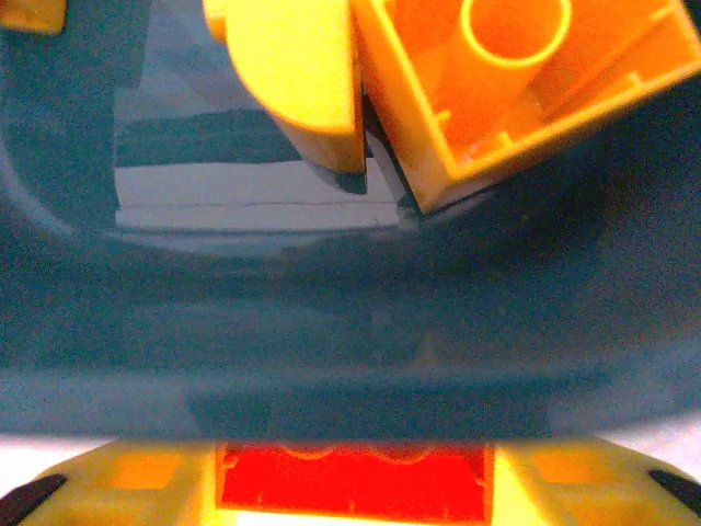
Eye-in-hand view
Question: farther from camera: the point at (512, 29) than the small red-orange studded plastic brick at (353, 473)? Reply YES or NO.
Answer: NO

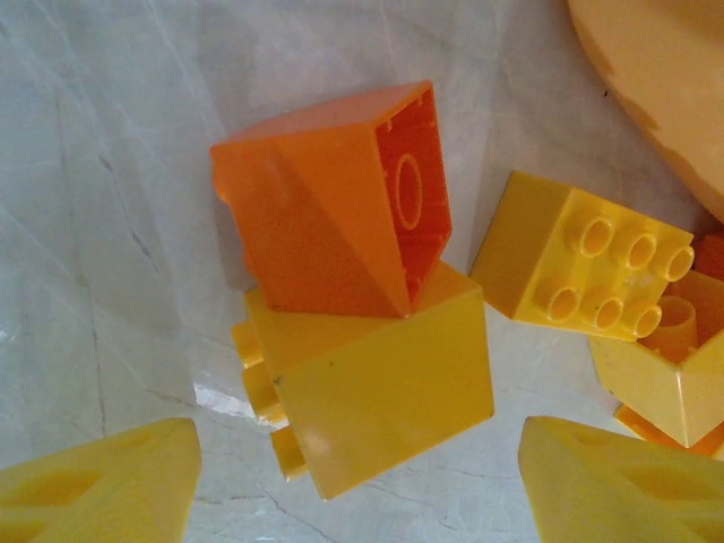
Question: farther from camera: the point at (669, 372) than the yellow lego at (373, 379)? Reply YES or NO.
Answer: YES

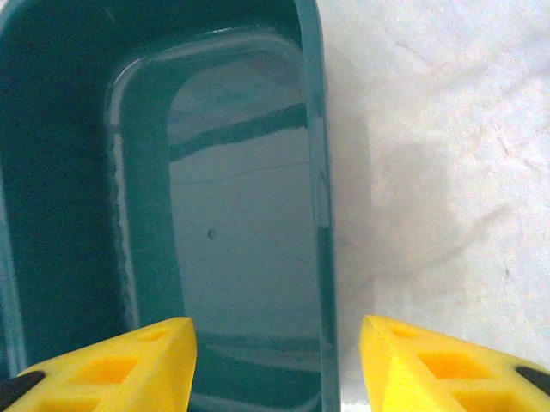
Question: farther from camera: the empty teal tub at (232, 215) than the point at (406, 191)? Reply YES or NO.
Answer: YES

